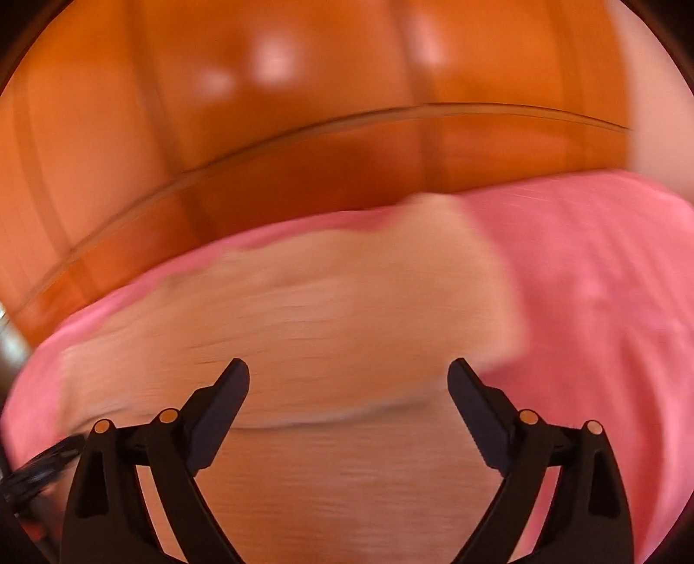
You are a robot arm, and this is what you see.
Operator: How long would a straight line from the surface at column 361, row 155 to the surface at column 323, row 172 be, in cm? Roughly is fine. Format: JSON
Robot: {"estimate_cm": 6}
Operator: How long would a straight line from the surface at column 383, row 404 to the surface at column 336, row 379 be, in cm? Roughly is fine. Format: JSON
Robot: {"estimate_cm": 3}
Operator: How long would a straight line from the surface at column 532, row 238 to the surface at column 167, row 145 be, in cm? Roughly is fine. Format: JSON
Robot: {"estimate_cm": 53}
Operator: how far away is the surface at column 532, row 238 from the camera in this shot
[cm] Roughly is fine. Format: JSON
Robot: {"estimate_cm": 24}
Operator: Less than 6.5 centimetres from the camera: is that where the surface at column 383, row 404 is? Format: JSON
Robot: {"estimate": false}
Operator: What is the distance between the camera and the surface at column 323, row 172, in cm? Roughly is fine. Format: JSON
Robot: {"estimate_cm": 38}
